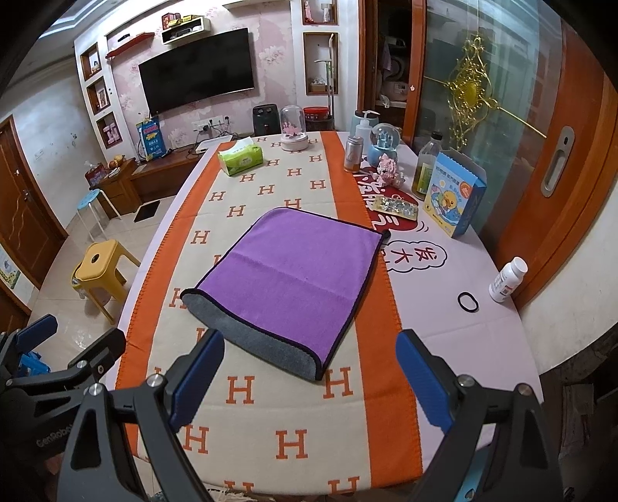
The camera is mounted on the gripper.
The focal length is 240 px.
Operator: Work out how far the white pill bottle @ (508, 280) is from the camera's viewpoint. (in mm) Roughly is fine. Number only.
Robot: 337
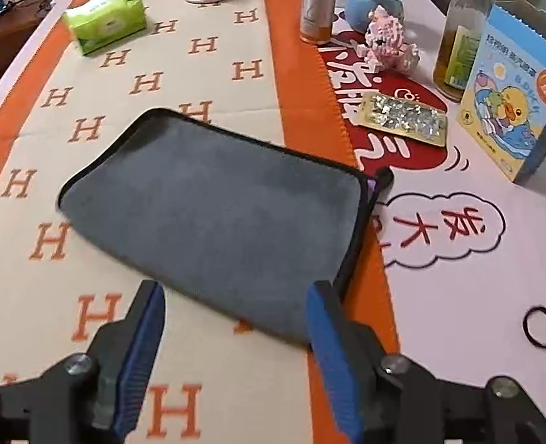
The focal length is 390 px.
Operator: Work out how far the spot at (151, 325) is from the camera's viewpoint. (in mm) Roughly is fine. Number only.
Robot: 104
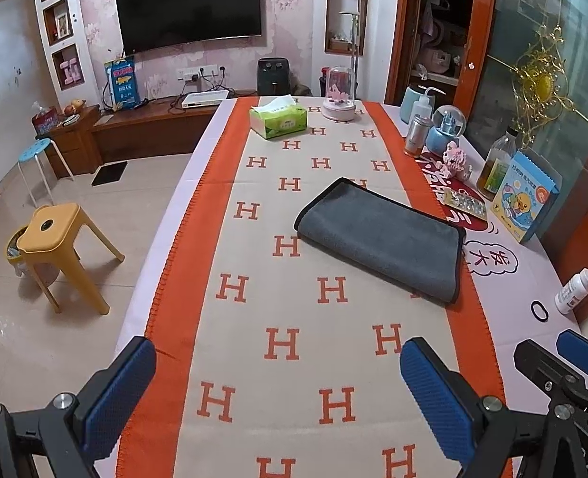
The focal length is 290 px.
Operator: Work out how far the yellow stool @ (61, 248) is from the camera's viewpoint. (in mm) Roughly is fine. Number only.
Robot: 885
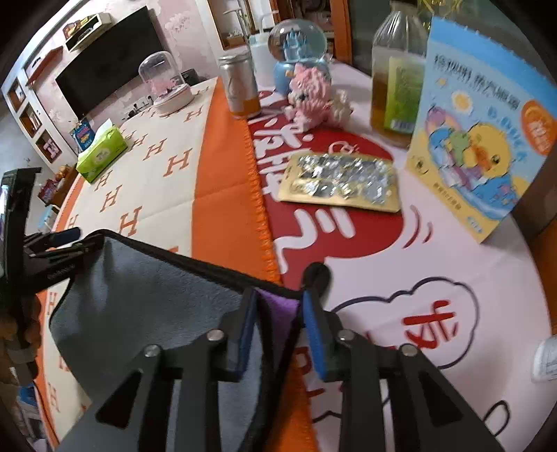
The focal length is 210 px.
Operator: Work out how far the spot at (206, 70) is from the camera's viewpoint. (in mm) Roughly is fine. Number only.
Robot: 1297
